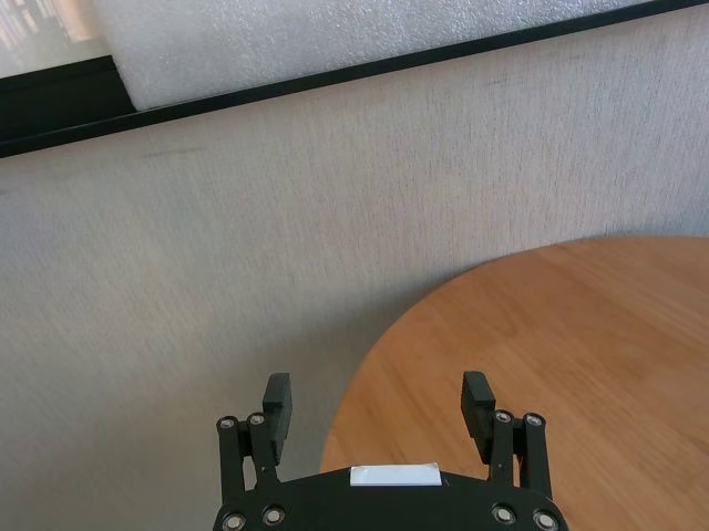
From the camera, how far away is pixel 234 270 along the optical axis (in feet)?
1.616

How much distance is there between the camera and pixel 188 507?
739 mm

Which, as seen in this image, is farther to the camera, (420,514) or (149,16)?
(149,16)

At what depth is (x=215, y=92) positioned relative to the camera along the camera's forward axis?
14.42 inches

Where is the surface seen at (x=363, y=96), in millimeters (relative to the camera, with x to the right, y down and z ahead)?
(14, -162, 405)

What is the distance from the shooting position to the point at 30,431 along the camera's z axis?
1.944ft

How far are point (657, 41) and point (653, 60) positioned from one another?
1.6 cm

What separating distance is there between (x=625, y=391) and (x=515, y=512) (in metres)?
0.316

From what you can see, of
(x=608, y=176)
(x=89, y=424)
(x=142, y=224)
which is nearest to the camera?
(x=142, y=224)

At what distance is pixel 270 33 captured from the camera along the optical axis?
0.348 meters

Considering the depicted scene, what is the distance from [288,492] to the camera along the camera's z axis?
10.4 cm

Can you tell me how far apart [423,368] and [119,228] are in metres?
0.339

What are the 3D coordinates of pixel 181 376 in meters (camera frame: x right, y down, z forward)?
(-0.222, 0.141, 0.571)

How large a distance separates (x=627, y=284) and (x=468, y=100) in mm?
252

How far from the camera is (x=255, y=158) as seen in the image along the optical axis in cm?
42.5

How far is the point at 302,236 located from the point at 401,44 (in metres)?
0.213

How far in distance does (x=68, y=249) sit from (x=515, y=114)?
1.578 ft

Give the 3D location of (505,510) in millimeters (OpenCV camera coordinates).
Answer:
(36, 55, 99)

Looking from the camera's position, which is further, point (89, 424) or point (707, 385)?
point (89, 424)

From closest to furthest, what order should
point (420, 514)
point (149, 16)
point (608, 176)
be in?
point (420, 514) → point (149, 16) → point (608, 176)

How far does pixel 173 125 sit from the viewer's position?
398 millimetres

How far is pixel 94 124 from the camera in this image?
359 mm

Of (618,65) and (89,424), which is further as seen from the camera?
(89,424)
